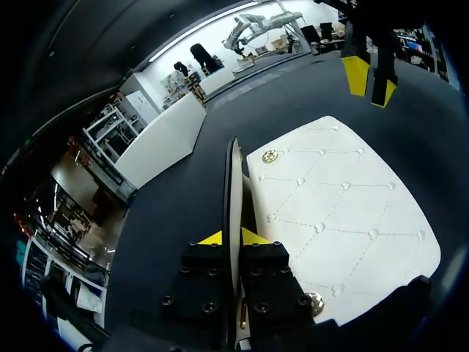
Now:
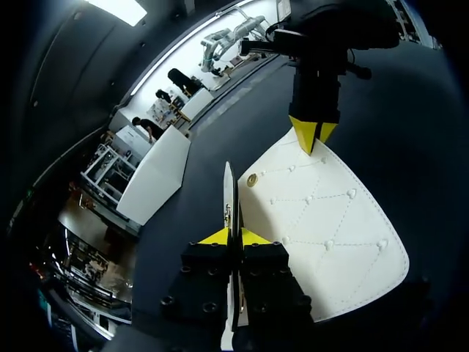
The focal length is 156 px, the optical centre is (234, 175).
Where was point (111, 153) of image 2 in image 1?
[116, 115]
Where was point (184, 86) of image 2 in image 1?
[204, 63]
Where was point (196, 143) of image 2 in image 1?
[213, 115]
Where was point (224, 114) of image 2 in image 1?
[247, 94]
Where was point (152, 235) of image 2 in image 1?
[147, 199]
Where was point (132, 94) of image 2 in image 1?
[150, 60]
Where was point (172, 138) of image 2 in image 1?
[189, 105]
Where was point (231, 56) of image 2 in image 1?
[259, 44]
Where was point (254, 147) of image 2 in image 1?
[284, 126]
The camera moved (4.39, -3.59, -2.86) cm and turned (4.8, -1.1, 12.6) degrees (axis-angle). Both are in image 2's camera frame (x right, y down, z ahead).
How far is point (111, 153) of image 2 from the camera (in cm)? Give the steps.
Match in image 1: (116, 115)
Lens distortion: too large to triangulate
Estimated depth ≈ 354.6 cm
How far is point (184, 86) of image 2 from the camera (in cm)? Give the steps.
Match in image 1: (204, 63)
Lens distortion: too large to triangulate
Estimated depth ≈ 434.7 cm
